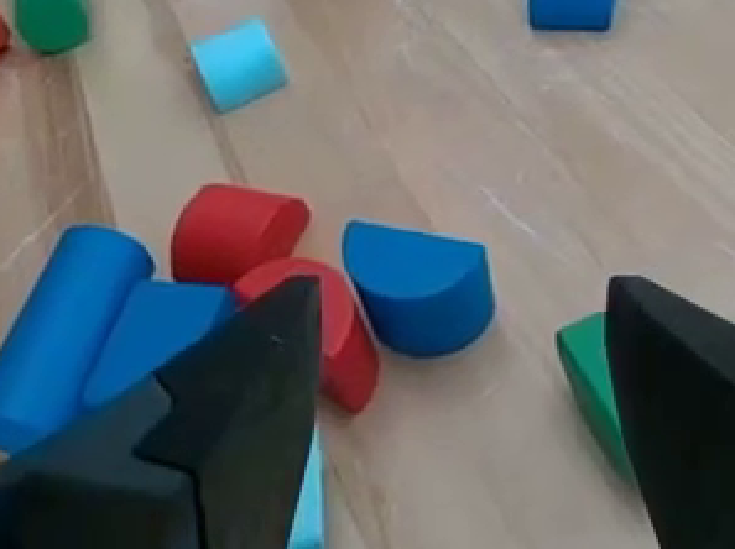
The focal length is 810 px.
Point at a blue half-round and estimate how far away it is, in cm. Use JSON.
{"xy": [421, 285], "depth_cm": 20.0}
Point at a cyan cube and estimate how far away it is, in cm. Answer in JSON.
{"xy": [238, 65], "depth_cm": 30.3}
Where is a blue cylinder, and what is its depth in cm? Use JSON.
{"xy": [58, 332], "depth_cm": 21.7}
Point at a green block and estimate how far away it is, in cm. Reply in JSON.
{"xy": [587, 384], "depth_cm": 18.5}
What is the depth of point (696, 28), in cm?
28.5
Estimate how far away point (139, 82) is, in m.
0.33
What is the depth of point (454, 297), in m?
0.20
